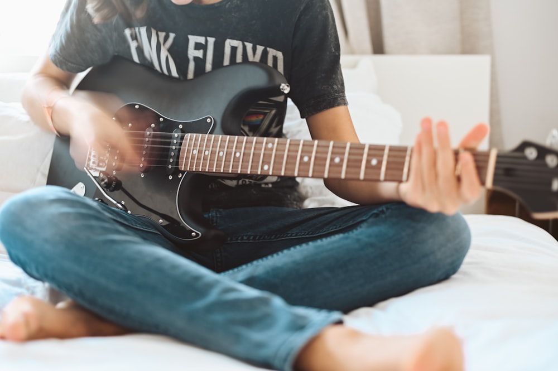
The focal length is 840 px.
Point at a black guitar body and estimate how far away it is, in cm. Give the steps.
Location: (162, 141)
Opposite edges: (102, 201), (261, 64)
Size in the image = √((261 - 102)² + (201 - 64)²) = 210 px
True size ≈ 31.7 cm
Distance from the camera = focal length × true size / size in the image = 840 × 31.7 / 210 = 126.8 cm
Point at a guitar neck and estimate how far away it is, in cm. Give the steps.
Location: (306, 158)
Opposite edges: (181, 153), (493, 167)
Size in the image = √((493 - 181)² + (167 - 153)²) = 312 px
True size ≈ 41.1 cm
Distance from the camera = focal length × true size / size in the image = 840 × 41.1 / 312 = 110.7 cm
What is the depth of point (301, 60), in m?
1.326
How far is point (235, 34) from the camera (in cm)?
133.0
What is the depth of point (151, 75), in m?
1.350
